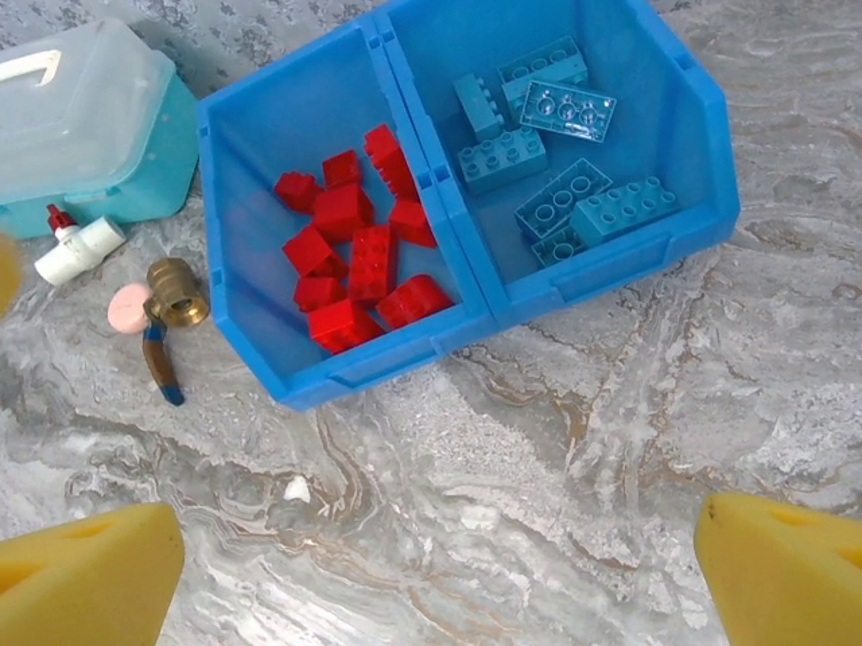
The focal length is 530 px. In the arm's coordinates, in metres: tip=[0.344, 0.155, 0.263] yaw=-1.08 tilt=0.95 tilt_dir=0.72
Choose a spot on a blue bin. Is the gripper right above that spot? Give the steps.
Blue bin: at (337, 384)
Spot straight below the gripper: (573, 565)
Gap right in the picture ≈ -0.132 m
Gap up in the picture ≈ 0.111 m
Picture right, in the arm's axes = (cos(yaw), sin(yaw)) = (cos(-1.08), sin(-1.08)) = (0.471, -0.882)
Picture up, in the arm's axes = (-sin(yaw), cos(yaw)) = (0.882, 0.471)
Move = gap right · picture right + gap up · picture up = -0.132 · (0.471, -0.882) + 0.111 · (0.882, 0.471) = (0.036, 0.169) m
New position = tip + move = (0.344, 0.155) + (0.036, 0.169) = (0.380, 0.324) m
Length of the move = √(0.036² + 0.169²) = 0.173 m
Lined up (within 0.02 m)? 0.173 ≥ 0.02, so no
